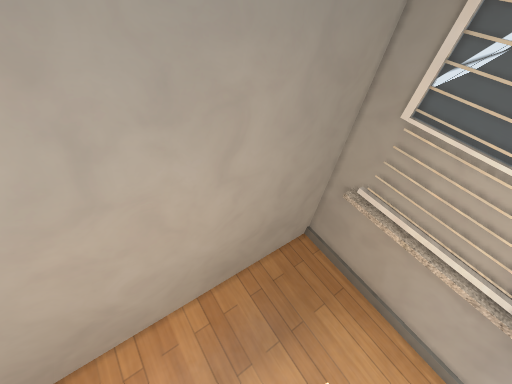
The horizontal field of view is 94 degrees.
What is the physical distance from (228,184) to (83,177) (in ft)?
2.338

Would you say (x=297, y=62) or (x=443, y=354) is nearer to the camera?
(x=297, y=62)

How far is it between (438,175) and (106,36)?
1.780 metres

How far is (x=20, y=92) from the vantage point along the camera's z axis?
64.6cm

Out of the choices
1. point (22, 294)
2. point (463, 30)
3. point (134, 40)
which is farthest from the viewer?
point (463, 30)

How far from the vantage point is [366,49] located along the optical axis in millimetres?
1367

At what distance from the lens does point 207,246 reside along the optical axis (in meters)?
1.738

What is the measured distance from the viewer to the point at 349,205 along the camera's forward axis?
2.166 m

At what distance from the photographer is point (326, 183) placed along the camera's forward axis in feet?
7.472

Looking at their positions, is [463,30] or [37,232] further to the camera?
[463,30]

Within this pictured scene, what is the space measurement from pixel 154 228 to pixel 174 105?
68.6 centimetres

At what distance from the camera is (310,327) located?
7.010ft

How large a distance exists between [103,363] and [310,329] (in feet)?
5.464

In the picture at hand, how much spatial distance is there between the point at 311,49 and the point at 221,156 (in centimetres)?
66.6

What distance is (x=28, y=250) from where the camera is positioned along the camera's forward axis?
95.0 centimetres

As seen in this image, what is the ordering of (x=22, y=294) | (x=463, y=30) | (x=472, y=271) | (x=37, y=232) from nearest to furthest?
(x=37, y=232)
(x=22, y=294)
(x=463, y=30)
(x=472, y=271)

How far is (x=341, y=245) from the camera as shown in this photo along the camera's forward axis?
8.020 feet

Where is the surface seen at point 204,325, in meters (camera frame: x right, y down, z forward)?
(-0.442, 1.146, 2.063)

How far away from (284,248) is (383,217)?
3.740ft

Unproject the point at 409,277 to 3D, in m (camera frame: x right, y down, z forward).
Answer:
(1.226, 0.683, 1.920)

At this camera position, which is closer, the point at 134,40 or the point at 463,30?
the point at 134,40

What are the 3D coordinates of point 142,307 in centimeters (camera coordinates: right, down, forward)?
(-82.8, 84.3, 175.4)

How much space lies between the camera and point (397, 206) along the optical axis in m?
1.786
